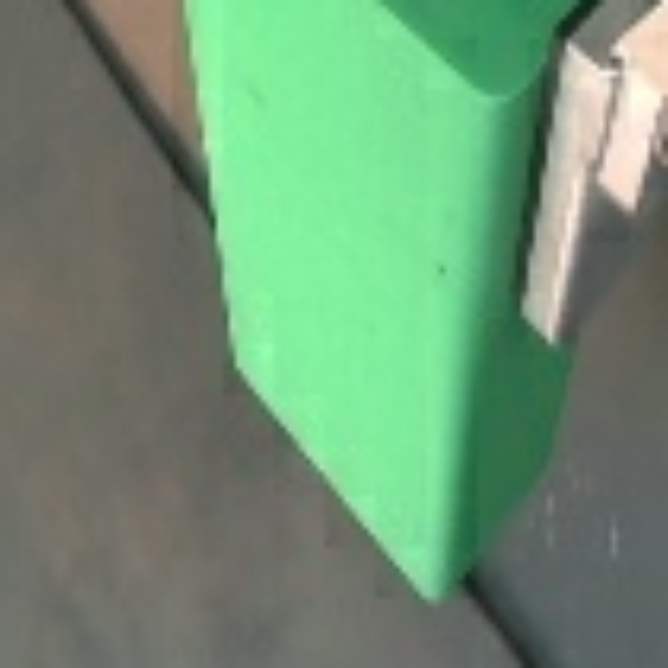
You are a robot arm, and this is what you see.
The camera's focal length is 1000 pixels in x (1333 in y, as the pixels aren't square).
Can you see whether the point at (321,194) or the point at (652,372) is farther from the camera?
Answer: The point at (652,372)
Can you see whether the point at (537,181) or the point at (130,219) is farther from the camera?
Answer: The point at (130,219)
Can you see whether the point at (257,556) or the point at (423,85) is farther from the camera?
Answer: The point at (257,556)
How far back from the lens is the point at (22,505)?
Answer: 411 millimetres
